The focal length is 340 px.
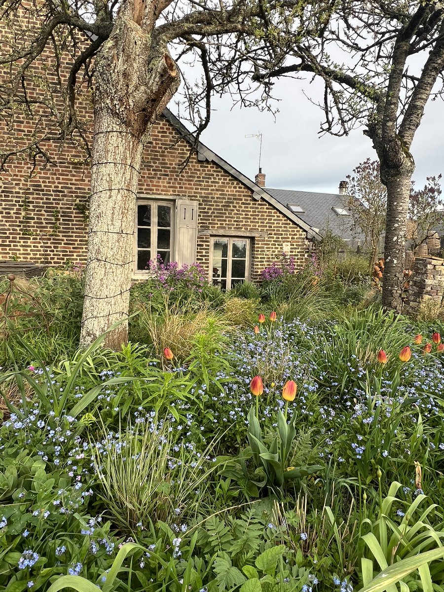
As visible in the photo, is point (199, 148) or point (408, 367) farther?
point (199, 148)

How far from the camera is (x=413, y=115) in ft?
17.9

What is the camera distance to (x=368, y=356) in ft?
10.3

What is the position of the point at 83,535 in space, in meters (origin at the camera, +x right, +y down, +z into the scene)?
(-0.58, 0.99, 1.43)

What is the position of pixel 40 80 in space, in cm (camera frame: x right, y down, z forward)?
(-248, -294, 470)

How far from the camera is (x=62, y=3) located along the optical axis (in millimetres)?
3709

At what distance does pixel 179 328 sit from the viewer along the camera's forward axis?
11.6 feet

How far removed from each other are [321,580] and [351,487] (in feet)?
2.48

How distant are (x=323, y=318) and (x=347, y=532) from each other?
3324 mm

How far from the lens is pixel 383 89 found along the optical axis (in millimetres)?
5242

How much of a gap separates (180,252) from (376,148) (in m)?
4.49

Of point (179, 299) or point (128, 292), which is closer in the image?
point (128, 292)

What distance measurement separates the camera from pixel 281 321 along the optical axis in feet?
14.1

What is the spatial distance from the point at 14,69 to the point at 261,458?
8795 mm

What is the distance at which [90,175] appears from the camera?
750 cm

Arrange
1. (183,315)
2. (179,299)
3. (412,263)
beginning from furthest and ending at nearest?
(412,263) > (179,299) > (183,315)

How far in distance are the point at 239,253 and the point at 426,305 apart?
14.4ft

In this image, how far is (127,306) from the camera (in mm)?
3404

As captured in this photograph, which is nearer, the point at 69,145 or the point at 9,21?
the point at 9,21

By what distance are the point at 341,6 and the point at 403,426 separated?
5600 mm

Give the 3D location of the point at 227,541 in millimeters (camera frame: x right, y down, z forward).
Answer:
(24, 1056, 1478)

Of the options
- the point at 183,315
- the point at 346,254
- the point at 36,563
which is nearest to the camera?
the point at 36,563

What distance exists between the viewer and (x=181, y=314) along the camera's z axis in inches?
179
